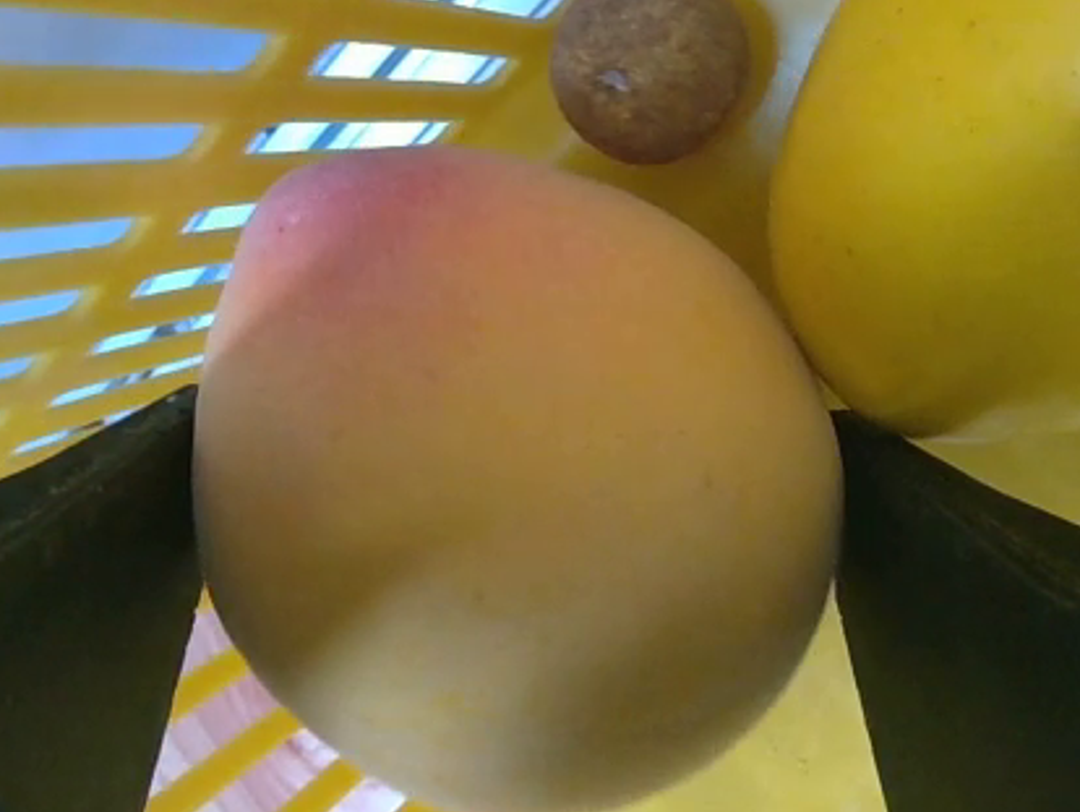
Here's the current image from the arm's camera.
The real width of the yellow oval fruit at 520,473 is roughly 7.4 centimetres.
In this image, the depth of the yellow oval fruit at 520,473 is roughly 10.3 centimetres.
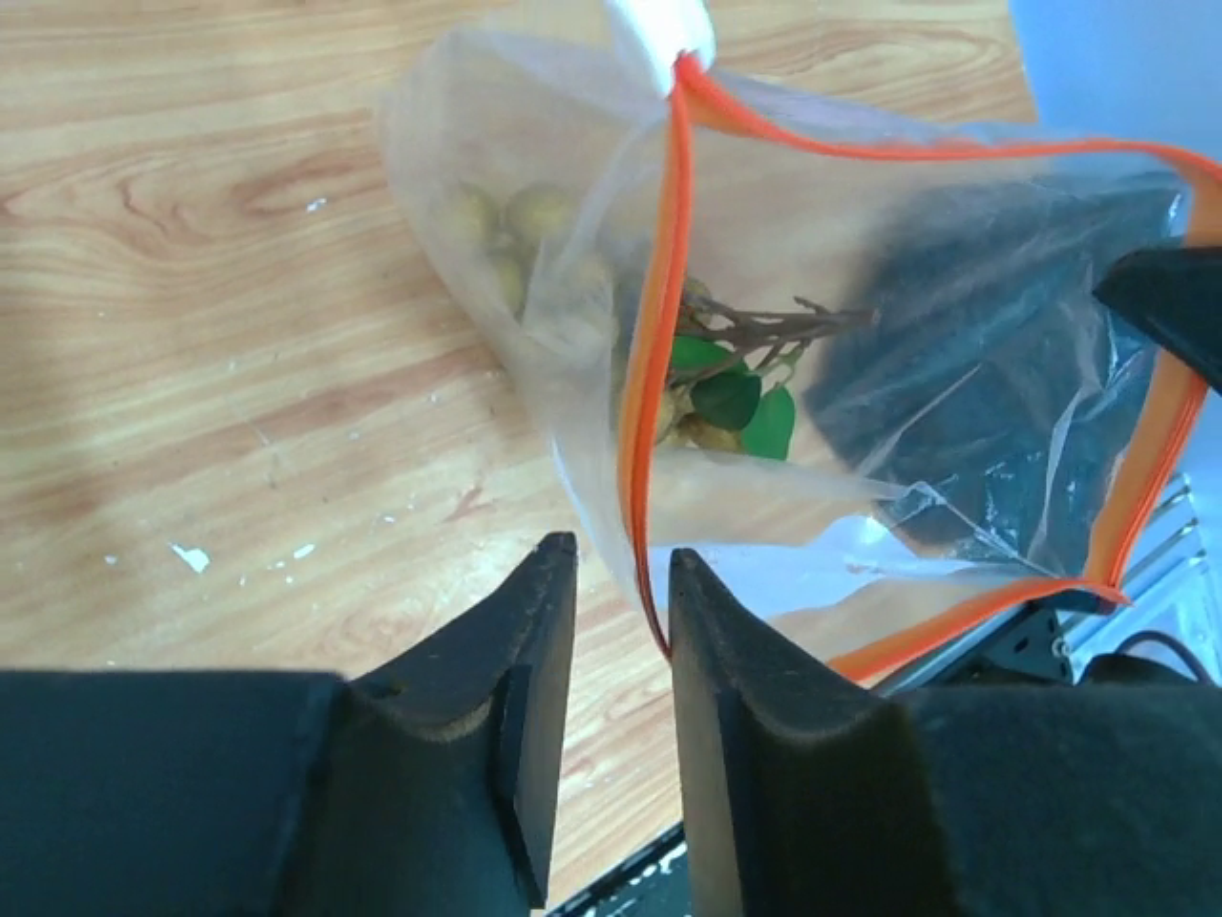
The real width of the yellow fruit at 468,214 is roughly 2.9 centimetres.
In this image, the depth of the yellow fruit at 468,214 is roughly 34.9 centimetres.
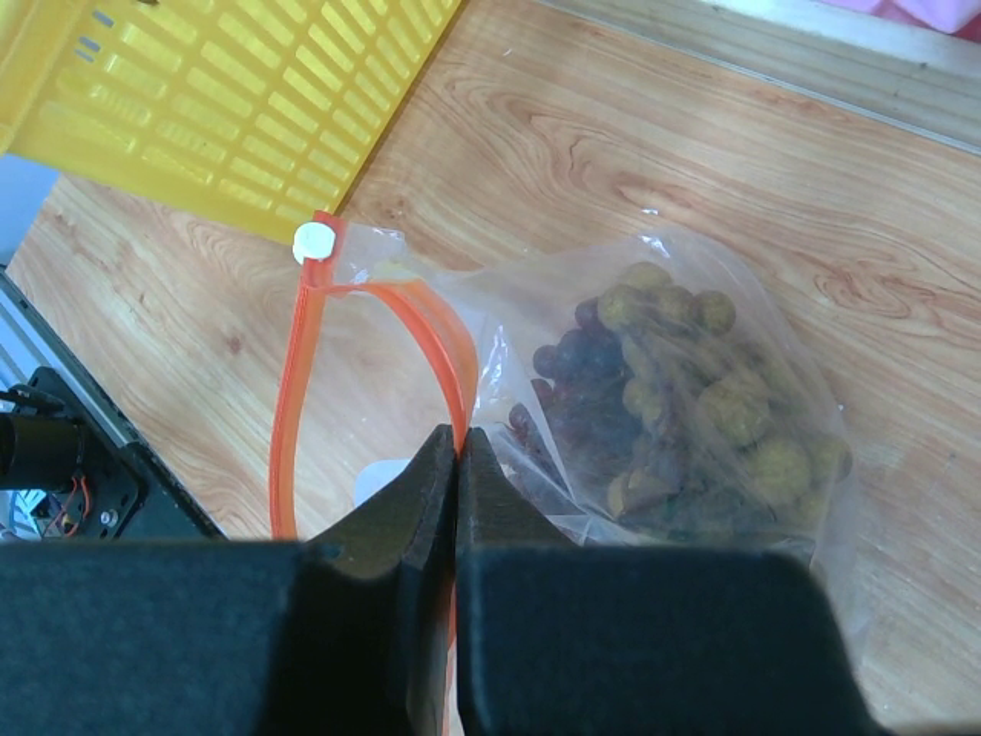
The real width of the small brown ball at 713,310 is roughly 2.2 centimetres.
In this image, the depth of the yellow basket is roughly 33.7 centimetres.
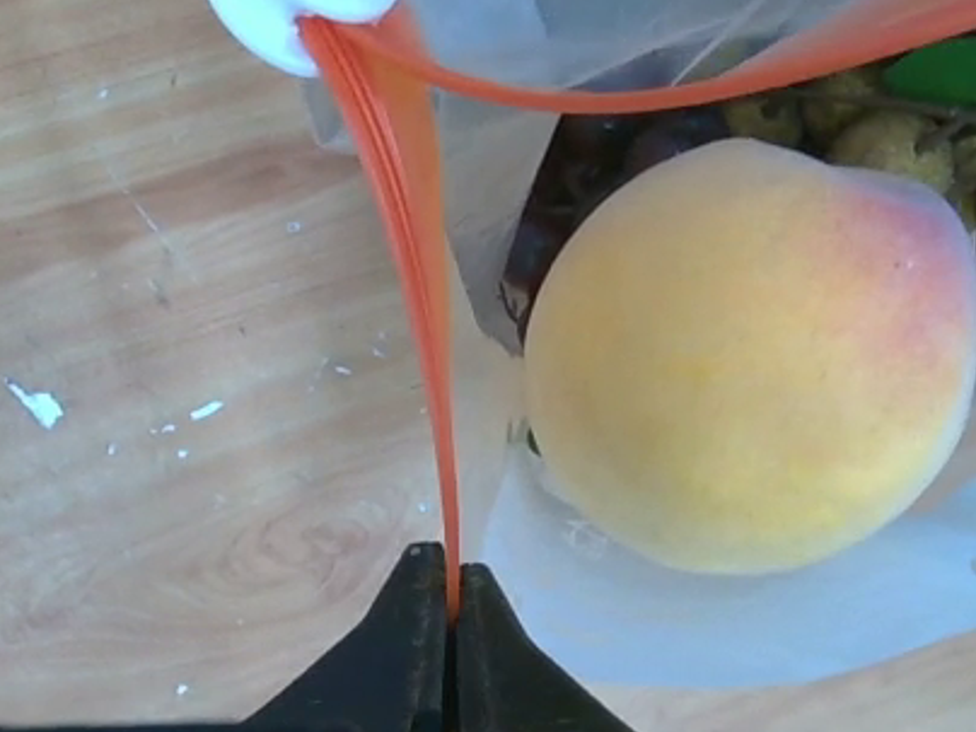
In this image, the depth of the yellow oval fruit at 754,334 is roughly 15.1 centimetres.
